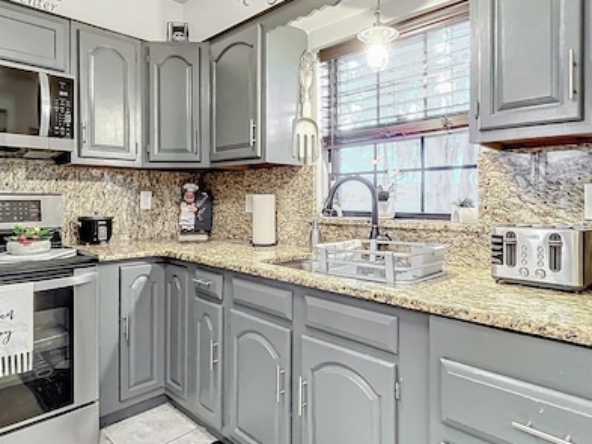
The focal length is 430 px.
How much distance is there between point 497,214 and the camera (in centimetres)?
172

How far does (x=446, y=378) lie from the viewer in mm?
1214

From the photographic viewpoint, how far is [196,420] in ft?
7.76

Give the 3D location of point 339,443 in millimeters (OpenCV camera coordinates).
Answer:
(155, 772, 1541)

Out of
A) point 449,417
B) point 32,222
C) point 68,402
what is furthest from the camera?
point 32,222

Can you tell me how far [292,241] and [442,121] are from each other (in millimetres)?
1101

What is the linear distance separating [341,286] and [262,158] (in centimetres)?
113

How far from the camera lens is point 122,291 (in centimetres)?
232

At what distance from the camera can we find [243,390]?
6.46ft

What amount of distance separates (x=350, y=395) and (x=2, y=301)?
4.75 ft

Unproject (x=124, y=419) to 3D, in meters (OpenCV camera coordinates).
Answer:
(-0.93, 1.06, 2.42)

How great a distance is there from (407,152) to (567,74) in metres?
1.05

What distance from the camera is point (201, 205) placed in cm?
294

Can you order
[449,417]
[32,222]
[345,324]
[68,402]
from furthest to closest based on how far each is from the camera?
[32,222] → [68,402] → [345,324] → [449,417]

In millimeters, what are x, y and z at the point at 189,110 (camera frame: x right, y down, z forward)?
(-681, -718, 2750)

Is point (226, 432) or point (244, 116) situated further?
point (244, 116)

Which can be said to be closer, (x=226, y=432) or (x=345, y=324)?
(x=345, y=324)

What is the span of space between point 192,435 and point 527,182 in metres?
1.98

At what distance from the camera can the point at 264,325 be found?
182 centimetres

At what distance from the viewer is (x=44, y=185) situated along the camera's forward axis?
8.57ft

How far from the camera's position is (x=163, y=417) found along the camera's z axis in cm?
243

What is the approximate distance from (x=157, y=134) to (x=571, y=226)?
2.30 m
